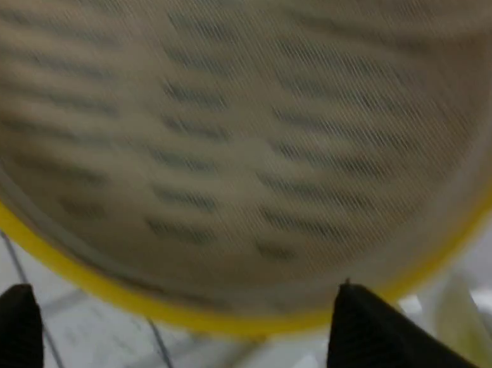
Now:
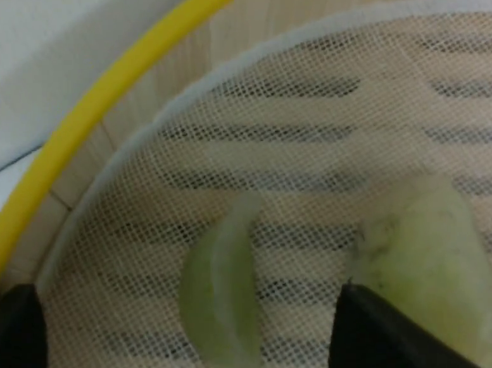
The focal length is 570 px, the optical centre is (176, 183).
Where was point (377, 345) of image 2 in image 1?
on the gripper
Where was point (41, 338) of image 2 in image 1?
on the gripper
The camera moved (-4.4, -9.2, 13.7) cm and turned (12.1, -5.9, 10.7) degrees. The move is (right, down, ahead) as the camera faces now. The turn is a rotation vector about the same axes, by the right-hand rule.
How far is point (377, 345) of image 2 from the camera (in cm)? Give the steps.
Match in image 1: it moves with the camera, so can't triangulate
Estimated depth ≈ 9.5 cm
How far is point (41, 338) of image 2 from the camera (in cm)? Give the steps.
Match in image 1: it moves with the camera, so can't triangulate
Estimated depth ≈ 11.5 cm
